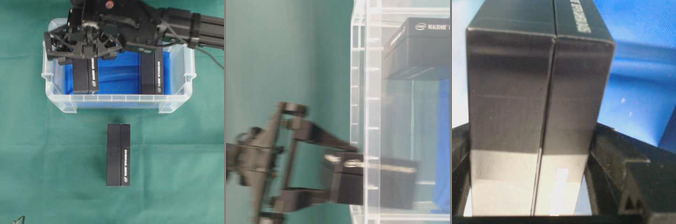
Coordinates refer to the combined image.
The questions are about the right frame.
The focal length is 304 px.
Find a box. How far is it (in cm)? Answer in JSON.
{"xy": [532, 93], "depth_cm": 10.5}
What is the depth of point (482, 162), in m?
0.12
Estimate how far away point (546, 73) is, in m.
0.10
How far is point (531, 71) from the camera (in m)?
0.10
